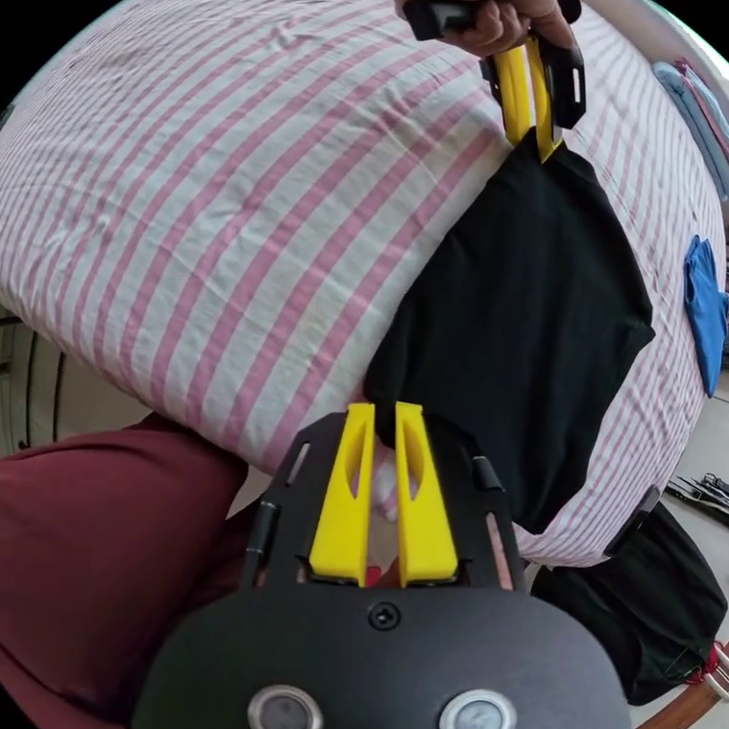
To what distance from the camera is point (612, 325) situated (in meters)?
0.22

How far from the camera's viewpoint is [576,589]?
2.019 feet

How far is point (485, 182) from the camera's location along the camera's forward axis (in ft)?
0.65

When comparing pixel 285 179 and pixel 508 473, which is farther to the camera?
pixel 508 473

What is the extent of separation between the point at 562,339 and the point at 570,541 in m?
0.34

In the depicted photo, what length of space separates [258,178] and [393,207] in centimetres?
10.4

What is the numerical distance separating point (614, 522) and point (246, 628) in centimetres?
62.4

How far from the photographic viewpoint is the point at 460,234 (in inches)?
7.30

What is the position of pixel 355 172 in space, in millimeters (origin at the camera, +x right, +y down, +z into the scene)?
(-9, -148, 182)

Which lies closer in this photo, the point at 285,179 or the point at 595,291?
the point at 285,179

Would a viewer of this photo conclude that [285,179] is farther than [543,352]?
No

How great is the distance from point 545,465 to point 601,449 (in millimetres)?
155

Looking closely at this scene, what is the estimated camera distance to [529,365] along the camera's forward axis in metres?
0.20

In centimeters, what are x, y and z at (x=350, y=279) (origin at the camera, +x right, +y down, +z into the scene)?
(-1.1, -6.0, 19.0)

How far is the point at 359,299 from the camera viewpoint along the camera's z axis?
0.19 metres

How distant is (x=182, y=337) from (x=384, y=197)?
18.0 cm

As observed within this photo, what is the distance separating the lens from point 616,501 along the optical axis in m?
0.29

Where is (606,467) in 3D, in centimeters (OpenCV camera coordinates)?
(34.8, 13.4, 26.9)

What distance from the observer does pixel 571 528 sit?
272mm

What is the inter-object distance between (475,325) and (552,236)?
12.2 cm

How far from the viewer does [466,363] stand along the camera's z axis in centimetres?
18.8
